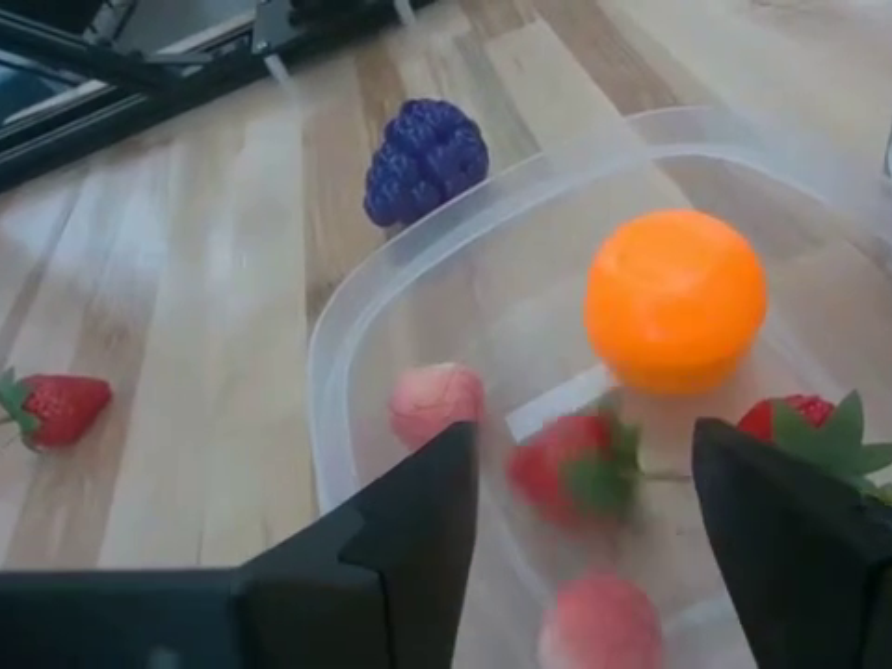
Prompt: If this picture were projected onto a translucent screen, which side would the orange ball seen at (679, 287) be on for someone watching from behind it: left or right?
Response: Left.

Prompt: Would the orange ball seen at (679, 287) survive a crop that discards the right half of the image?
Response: No.

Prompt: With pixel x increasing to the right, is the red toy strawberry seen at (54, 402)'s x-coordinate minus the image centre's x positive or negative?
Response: Negative.

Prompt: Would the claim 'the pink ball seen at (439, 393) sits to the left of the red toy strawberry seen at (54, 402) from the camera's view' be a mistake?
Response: Yes.

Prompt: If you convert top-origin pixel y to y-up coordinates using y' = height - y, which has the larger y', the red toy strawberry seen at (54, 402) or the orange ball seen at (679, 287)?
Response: The orange ball.

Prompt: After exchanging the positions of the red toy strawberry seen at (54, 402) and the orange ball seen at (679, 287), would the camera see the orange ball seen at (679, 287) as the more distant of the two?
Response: Yes.

